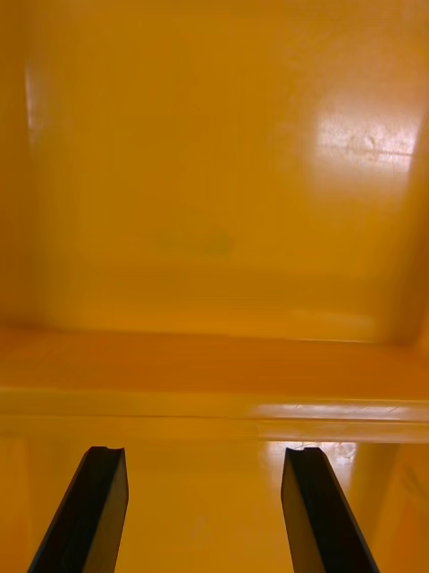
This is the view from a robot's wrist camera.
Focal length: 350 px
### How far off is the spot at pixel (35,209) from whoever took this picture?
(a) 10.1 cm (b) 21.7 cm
(b) 21.7 cm

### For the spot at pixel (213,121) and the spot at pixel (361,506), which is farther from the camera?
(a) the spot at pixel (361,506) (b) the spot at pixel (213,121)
(a) the spot at pixel (361,506)

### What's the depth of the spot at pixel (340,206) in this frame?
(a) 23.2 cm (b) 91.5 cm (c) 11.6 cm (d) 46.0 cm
(a) 23.2 cm

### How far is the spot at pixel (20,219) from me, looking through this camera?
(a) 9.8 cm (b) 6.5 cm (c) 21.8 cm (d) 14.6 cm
(c) 21.8 cm

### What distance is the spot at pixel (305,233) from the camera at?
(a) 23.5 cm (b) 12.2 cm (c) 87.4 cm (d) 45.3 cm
(a) 23.5 cm

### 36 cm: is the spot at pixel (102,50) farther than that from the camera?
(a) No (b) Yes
(a) No

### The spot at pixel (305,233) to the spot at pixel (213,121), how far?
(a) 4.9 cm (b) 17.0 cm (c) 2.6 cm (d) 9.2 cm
(d) 9.2 cm

